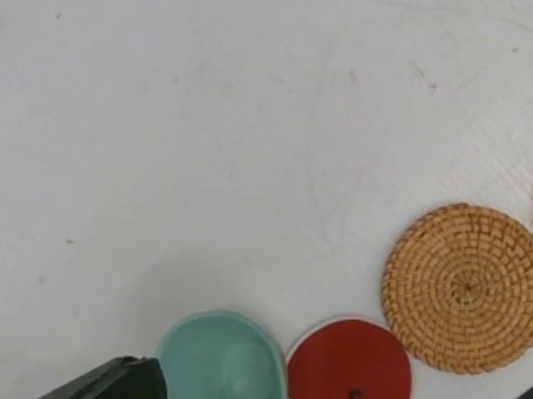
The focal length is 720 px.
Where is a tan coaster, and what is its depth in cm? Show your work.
Pixel: (469, 278)
Endpoints: (451, 371), (484, 207)
Size in the image = √((484 − 451)² + (371 − 207)²) = 167 px
Physical size ≈ 10.6 cm
Depth = focal length × physical size ÷ size in the image = 720 × 10.6 ÷ 167 = 45.7 cm
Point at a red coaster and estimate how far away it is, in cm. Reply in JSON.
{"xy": [346, 366], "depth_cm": 47.7}
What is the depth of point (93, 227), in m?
0.50
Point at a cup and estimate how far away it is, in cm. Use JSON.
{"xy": [220, 356], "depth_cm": 47.9}
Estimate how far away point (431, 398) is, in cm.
47.0
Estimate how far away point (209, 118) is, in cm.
48.3
